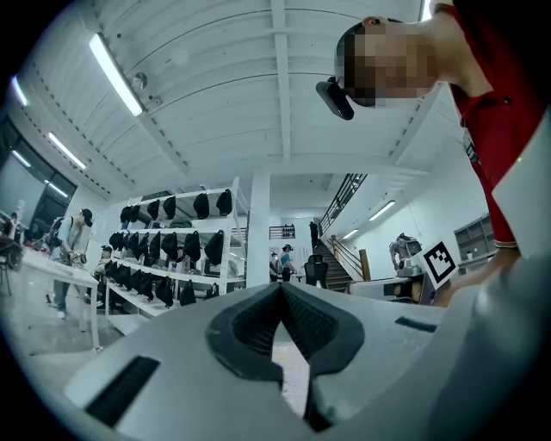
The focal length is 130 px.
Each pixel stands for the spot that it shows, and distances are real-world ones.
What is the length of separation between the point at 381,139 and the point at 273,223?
201.71 inches

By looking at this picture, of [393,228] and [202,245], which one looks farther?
[393,228]

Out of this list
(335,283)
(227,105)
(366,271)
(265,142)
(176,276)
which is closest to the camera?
(176,276)

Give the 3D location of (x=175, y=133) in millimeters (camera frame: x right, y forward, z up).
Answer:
(-1572, 1500, 1338)

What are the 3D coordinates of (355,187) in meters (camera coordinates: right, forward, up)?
(2.516, 3.719, 1.036)

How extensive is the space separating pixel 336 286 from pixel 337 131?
12.086 feet

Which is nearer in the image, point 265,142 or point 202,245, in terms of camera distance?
point 202,245

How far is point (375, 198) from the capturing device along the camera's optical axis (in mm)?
3345

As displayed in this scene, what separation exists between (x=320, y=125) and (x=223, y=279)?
2200 mm

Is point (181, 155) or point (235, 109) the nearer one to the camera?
point (235, 109)

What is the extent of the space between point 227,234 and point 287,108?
4.962 ft

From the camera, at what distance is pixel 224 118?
1.44 m

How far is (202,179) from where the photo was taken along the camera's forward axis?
7.539ft

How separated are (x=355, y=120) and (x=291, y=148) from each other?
107.2cm

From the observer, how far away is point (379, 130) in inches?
58.83

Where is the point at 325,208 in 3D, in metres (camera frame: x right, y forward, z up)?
(2.433, 6.130, 0.576)

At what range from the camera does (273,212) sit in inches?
247.88

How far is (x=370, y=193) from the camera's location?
3.16 meters

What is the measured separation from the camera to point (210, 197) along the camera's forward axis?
1.32m

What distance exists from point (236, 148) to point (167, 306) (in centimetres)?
225.1

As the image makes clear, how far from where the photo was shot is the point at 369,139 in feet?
5.49

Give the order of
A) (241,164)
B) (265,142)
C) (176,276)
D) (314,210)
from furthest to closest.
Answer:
(314,210) → (241,164) → (265,142) → (176,276)

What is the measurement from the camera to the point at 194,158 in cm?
201.9
